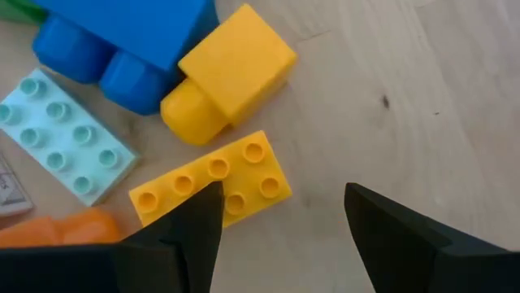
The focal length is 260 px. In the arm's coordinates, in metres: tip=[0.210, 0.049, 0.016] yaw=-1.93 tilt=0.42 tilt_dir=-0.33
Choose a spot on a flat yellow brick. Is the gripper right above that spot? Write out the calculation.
Flat yellow brick: pixel (236, 177)
Spot straight below the gripper: (286, 193)
Offset right in the picture ≈ -0.022 m
Offset up in the picture ≈ 0.007 m
Picture right, in the arm's axes = (cos(yaw), sin(yaw)) = (cos(-1.93), sin(-1.93)) = (-0.352, -0.936)
Picture up, in the arm's axes = (-sin(yaw), cos(yaw)) = (0.936, -0.352)
Move = offset right * picture right + offset up * picture up = -0.022 * (-0.352, -0.936) + 0.007 * (0.936, -0.352) = (0.014, 0.018) m
Target = tip + move = (0.210, 0.049) + (0.014, 0.018) = (0.224, 0.067) m
Length of the move = sqrt(0.014^2 + 0.018^2) = 0.023 m
Lined up (within 0.02 m)? 0.023 >= 0.02, so no
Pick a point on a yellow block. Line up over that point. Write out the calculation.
Yellow block: pixel (227, 78)
Spot straight below the gripper: (286, 193)
Offset right in the picture ≈ -0.023 m
Offset up in the picture ≈ 0.045 m
Picture right, in the arm's axes = (cos(yaw), sin(yaw)) = (cos(-1.93), sin(-1.93)) = (-0.352, -0.936)
Picture up, in the arm's axes = (-sin(yaw), cos(yaw)) = (0.936, -0.352)
Move = offset right * picture right + offset up * picture up = -0.023 * (-0.352, -0.936) + 0.045 * (0.936, -0.352) = (0.050, 0.006) m
Target = tip + move = (0.210, 0.049) + (0.050, 0.006) = (0.260, 0.055) m
Length of the move = sqrt(0.050^2 + 0.006^2) = 0.050 m
Already lined up (within 0.02 m)? 0.050 >= 0.02, so no
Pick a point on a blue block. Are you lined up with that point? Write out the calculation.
Blue block: pixel (122, 41)
Spot straight below the gripper: (286, 193)
Offset right in the picture ≈ -0.064 m
Offset up in the picture ≈ 0.058 m
Picture right, in the arm's axes = (cos(yaw), sin(yaw)) = (cos(-1.93), sin(-1.93)) = (-0.352, -0.936)
Picture up, in the arm's axes = (-sin(yaw), cos(yaw)) = (0.936, -0.352)
Move = offset right * picture right + offset up * picture up = -0.064 * (-0.352, -0.936) + 0.058 * (0.936, -0.352) = (0.077, 0.039) m
Target = tip + move = (0.210, 0.049) + (0.077, 0.039) = (0.287, 0.088) m
Length of the move = sqrt(0.077^2 + 0.039^2) = 0.086 m
Lined up (within 0.02 m)? 0.086 >= 0.02, so no
